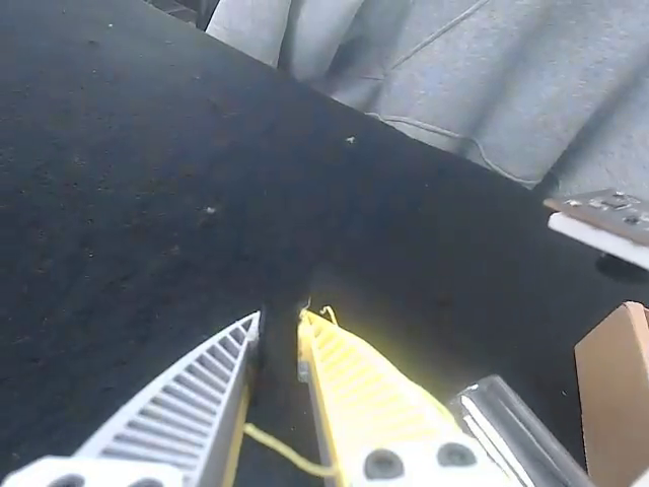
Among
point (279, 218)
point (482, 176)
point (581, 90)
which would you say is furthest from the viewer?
point (581, 90)

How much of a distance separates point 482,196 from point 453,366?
178mm

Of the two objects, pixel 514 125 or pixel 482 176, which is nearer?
pixel 482 176

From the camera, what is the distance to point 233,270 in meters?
0.258

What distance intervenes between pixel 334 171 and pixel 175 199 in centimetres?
12.3

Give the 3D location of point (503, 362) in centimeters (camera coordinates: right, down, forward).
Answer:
(11.0, 7.3, 26.9)

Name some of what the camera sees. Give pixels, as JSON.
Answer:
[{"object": "clear cylinder", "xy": [502, 421]}]

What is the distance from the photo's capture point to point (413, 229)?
12.93 inches

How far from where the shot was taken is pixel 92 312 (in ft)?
0.712

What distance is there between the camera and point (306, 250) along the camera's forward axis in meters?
0.284

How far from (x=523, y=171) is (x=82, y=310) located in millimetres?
519

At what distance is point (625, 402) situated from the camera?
22.9 cm

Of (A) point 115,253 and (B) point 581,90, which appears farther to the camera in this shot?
(B) point 581,90

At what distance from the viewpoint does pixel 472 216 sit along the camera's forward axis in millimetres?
361

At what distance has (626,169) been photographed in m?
0.491

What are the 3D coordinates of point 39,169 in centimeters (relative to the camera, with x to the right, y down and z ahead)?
(-15.8, -3.9, 26.6)

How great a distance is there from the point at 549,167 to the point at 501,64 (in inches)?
5.54

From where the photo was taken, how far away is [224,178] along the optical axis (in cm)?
30.7
